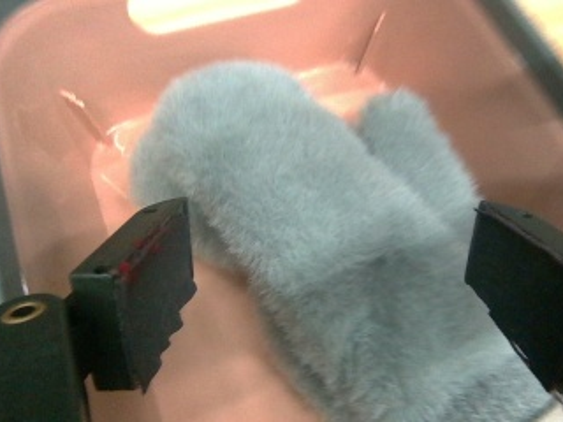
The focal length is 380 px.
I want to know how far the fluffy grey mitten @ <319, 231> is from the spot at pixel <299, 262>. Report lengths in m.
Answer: 0.012 meters.
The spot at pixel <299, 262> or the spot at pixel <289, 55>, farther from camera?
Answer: The spot at pixel <289, 55>.
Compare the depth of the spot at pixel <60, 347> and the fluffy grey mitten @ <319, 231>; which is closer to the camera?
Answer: The spot at pixel <60, 347>.
